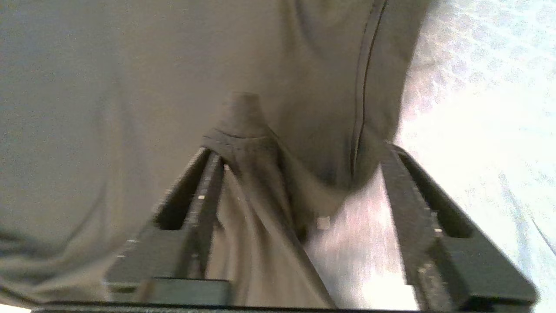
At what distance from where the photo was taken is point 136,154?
20.9 cm

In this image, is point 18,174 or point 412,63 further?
point 18,174

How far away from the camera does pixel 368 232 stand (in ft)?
0.54

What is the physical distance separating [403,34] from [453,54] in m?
0.02

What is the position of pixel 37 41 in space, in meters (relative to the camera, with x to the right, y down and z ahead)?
(-0.169, -0.082, 0.193)

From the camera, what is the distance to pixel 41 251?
0.26 metres

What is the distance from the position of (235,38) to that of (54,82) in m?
0.15

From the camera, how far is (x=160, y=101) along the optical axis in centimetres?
18.5

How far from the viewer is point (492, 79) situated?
0.12 m

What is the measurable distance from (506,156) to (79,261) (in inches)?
12.78

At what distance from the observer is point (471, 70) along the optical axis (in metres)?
0.13

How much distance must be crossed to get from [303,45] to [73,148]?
0.654 ft

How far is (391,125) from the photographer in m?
0.14

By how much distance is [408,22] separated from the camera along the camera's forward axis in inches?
5.14

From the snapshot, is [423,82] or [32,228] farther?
[32,228]

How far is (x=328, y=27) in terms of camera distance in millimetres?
141

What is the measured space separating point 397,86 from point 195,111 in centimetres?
12.3

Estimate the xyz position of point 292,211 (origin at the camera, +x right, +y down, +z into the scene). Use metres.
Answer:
(0.008, 0.032, 0.169)

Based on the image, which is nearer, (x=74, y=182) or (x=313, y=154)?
(x=313, y=154)

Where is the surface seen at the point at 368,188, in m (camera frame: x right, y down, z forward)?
(0.049, 0.016, 0.153)

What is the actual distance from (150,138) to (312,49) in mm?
130
